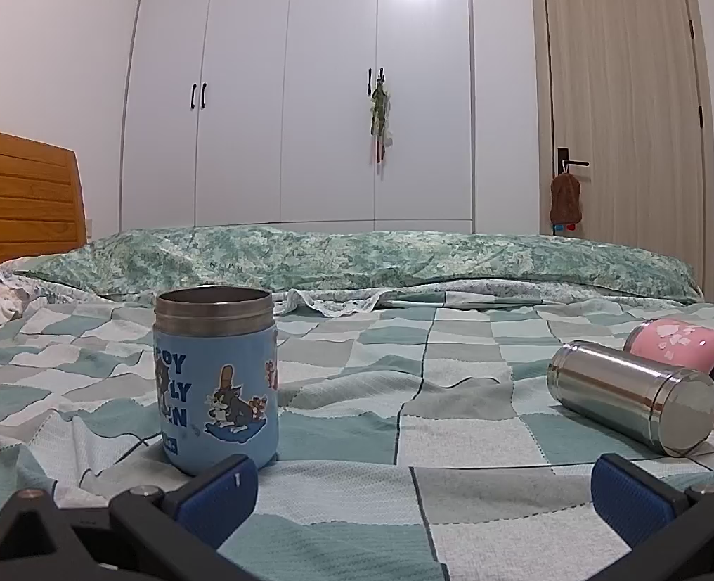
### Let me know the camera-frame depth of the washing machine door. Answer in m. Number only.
not in this picture

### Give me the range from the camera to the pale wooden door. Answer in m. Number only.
2.12

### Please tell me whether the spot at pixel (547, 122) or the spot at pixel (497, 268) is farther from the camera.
spot at pixel (547, 122)

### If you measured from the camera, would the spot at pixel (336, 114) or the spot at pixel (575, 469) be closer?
spot at pixel (575, 469)

